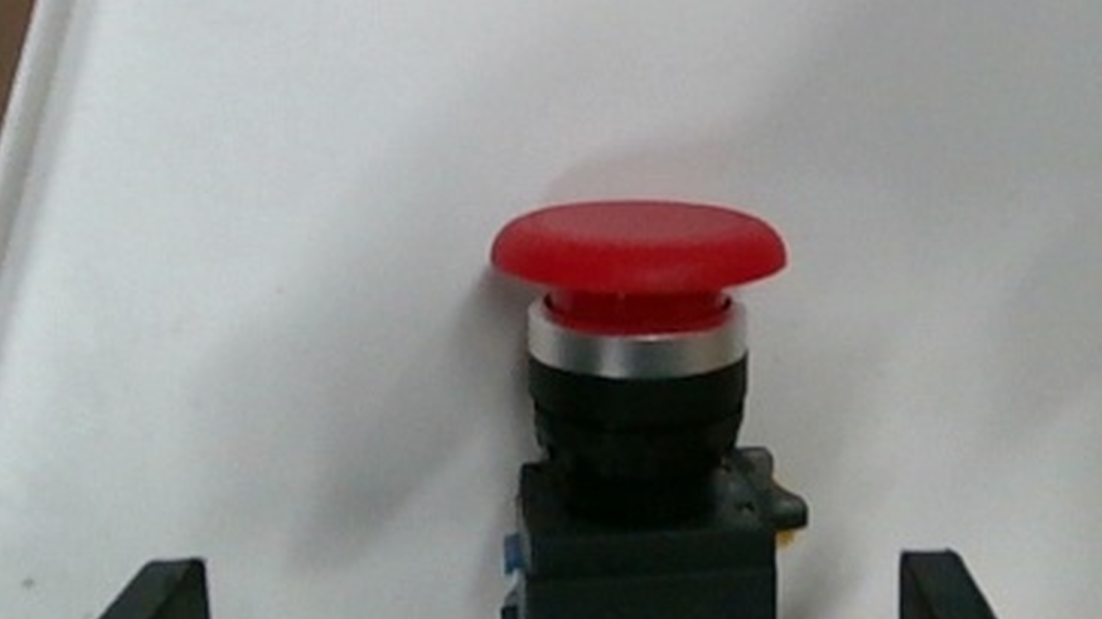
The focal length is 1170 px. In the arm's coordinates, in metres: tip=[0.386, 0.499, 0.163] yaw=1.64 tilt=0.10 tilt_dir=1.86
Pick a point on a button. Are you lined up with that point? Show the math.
Button: at (632, 481)
Where the gripper would land: (554, 574)
Error right in the image ≈ 0.009 m
Error up in the image ≈ 0.020 m
Image right, in the arm's axes = (cos(yaw), sin(yaw)) = (cos(1.64), sin(1.64)) = (-0.069, 0.998)
Image up, in the arm's axes = (-sin(yaw), cos(yaw)) = (-0.998, -0.069)
Move = error right * image right + error up * image up = 0.009 * (-0.069, 0.998) + 0.020 * (-0.998, -0.069) = (-0.021, 0.008) m
Target = tip + move = (0.386, 0.499) + (-0.021, 0.008) = (0.365, 0.507) m
Distance to move = sqrt((-0.021)^2 + 0.008^2) = 0.022 m
Lined up (within 0.02 m)? 0.022 >= 0.02, so no
